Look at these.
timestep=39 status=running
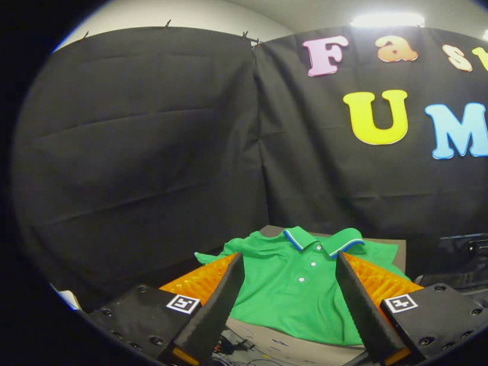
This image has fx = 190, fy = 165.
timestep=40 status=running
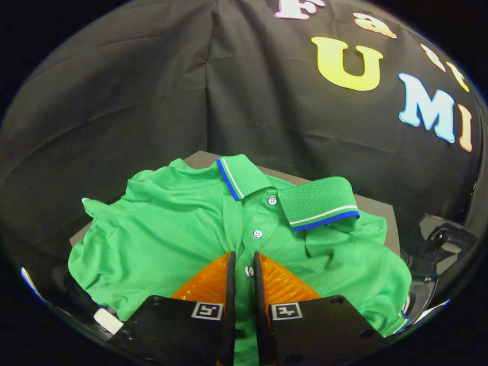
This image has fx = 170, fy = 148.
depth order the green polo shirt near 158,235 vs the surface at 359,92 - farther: The surface at 359,92
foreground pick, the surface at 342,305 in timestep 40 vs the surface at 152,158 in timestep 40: The surface at 342,305 in timestep 40
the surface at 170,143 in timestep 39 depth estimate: 29.7 inches
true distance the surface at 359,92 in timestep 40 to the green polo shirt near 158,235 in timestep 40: 32.0 inches
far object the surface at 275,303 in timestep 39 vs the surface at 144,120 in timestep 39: The surface at 144,120 in timestep 39
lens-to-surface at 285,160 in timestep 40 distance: 31.3 inches
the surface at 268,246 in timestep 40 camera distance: 6.1 inches
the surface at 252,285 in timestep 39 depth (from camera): 11.1 inches
